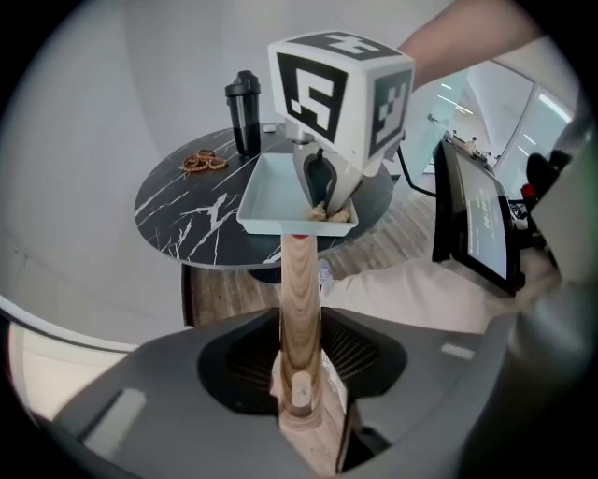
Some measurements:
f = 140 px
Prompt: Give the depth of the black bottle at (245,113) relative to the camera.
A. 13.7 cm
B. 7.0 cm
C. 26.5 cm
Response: C. 26.5 cm

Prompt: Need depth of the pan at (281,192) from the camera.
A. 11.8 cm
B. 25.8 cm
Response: B. 25.8 cm

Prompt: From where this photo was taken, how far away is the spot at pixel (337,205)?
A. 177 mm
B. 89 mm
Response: A. 177 mm

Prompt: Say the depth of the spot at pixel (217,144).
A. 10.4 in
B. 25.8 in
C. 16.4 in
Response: C. 16.4 in

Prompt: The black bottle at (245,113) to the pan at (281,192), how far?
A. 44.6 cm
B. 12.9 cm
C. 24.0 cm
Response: C. 24.0 cm

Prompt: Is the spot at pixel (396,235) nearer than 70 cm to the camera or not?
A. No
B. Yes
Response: A. No

